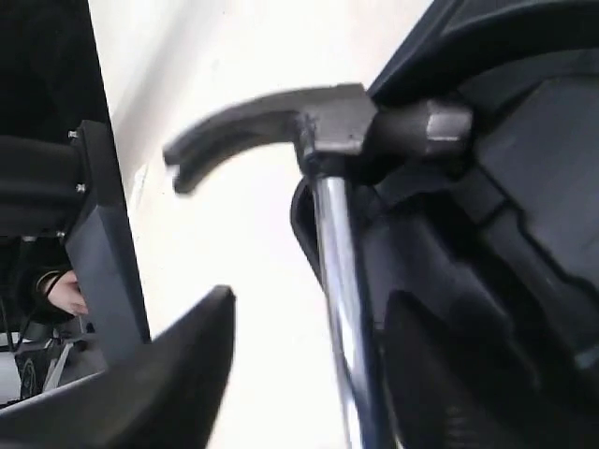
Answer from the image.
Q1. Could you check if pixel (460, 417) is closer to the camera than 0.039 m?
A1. No

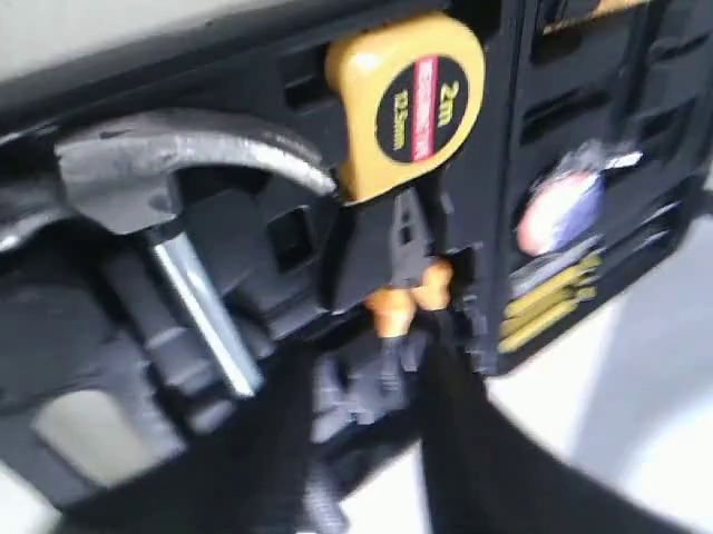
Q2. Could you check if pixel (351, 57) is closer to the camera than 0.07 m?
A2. No

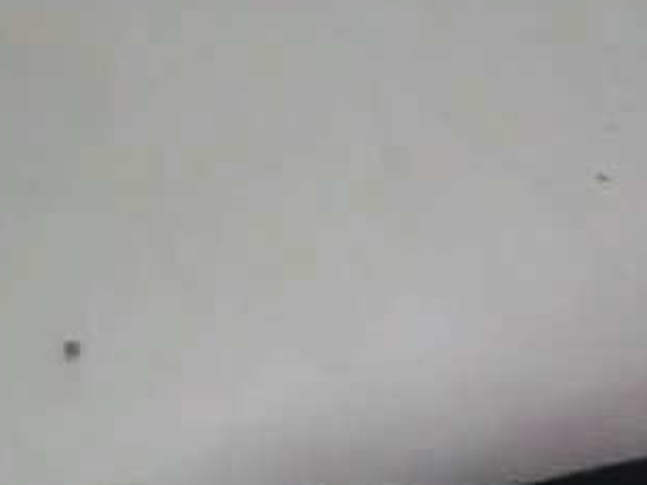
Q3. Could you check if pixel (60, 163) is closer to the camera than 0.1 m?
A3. No

